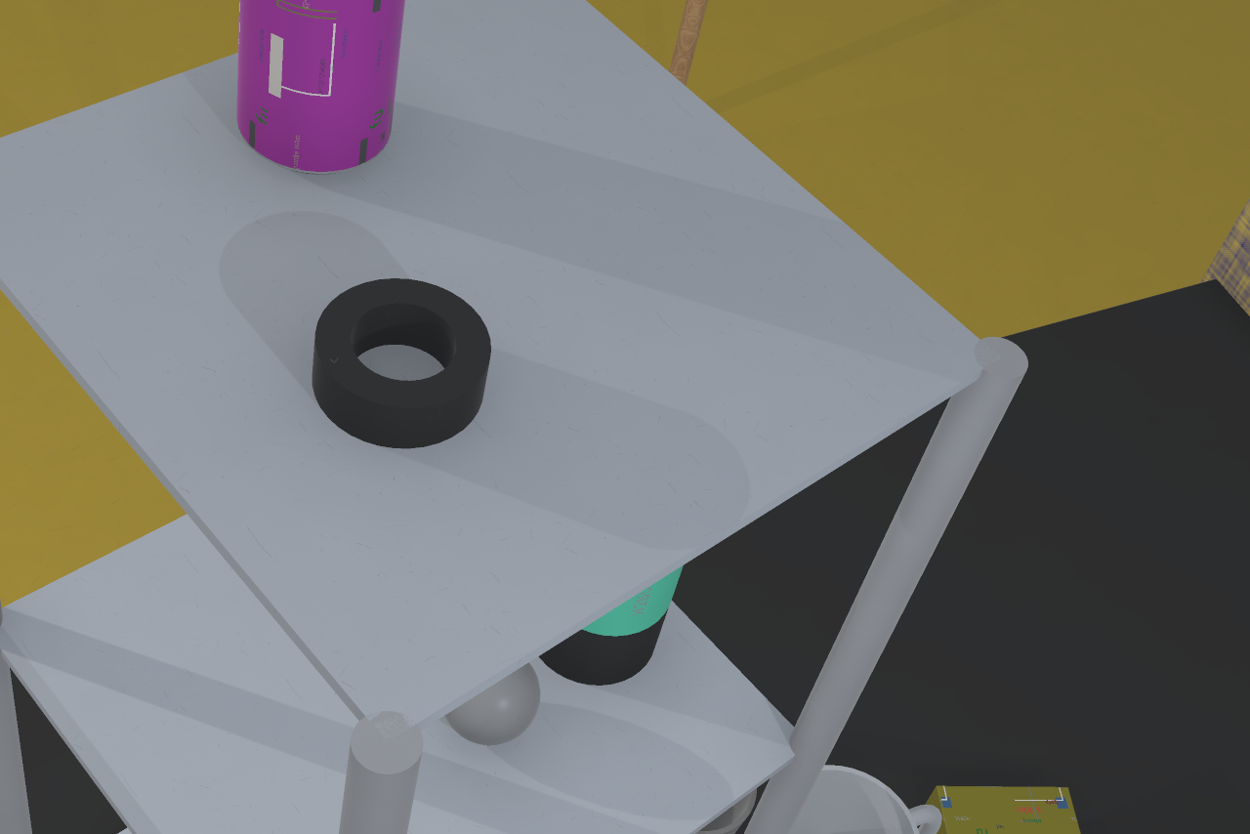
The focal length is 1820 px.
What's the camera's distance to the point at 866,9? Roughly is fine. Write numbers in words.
Two hundred eighty-seven centimetres

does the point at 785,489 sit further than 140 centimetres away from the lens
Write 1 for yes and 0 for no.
0

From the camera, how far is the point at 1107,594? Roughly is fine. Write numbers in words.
One hundred twenty-five centimetres

